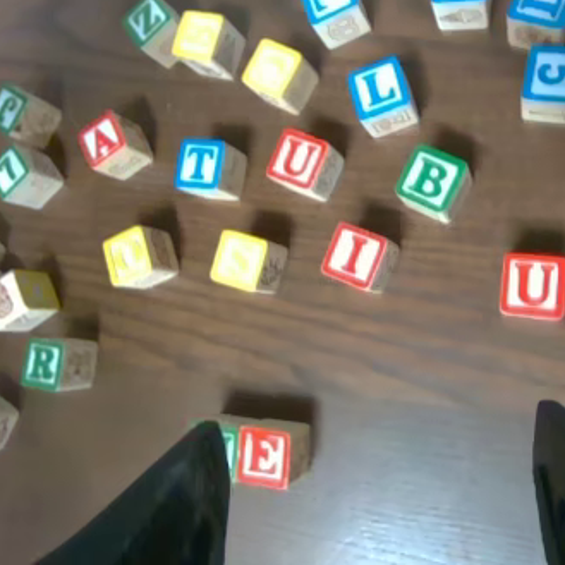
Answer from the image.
Input: If the gripper and the red-edged cube at column 534, row 272 were listed in the camera's left-to-right order, would the red-edged cube at column 534, row 272 come first?
Output: no
Input: If the picture were mirrored horizontally, on which side of the yellow cube at column 249, row 263 would the red-edged cube at column 534, row 272 show up, left or right?
Output: left
